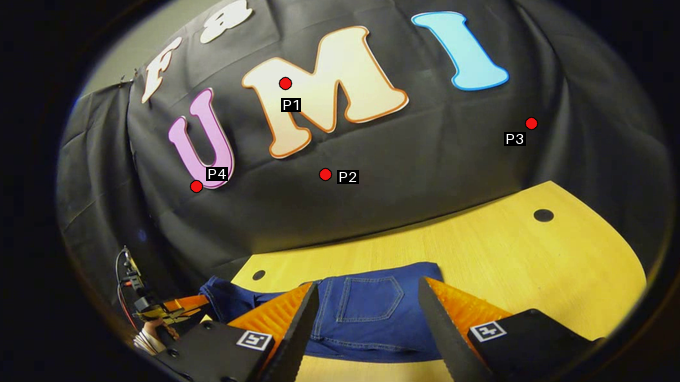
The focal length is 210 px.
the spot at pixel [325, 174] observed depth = 0.563 meters
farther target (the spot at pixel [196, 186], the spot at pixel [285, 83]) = the spot at pixel [196, 186]
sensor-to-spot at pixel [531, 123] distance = 0.382 meters
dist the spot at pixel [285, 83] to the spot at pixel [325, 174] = 0.316 meters
